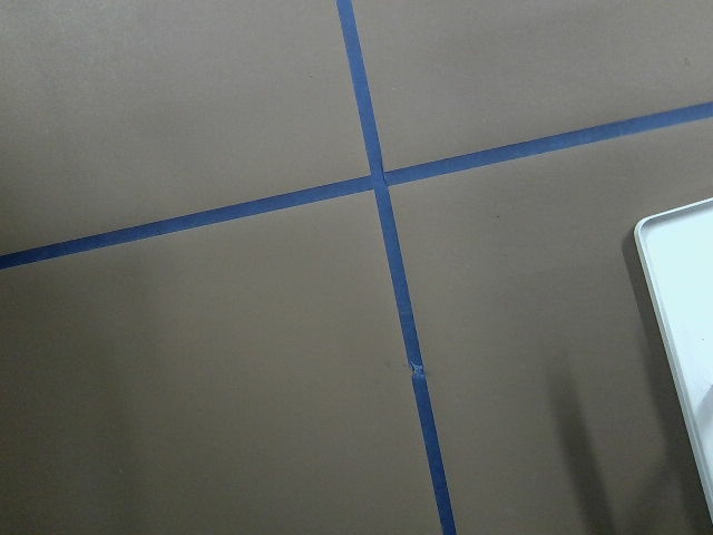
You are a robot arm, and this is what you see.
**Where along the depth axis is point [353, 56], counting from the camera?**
13.6 inches

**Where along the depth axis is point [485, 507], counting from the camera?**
14.1 inches

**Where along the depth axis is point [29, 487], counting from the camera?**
15.5 inches

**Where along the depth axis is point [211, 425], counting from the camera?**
14.7 inches

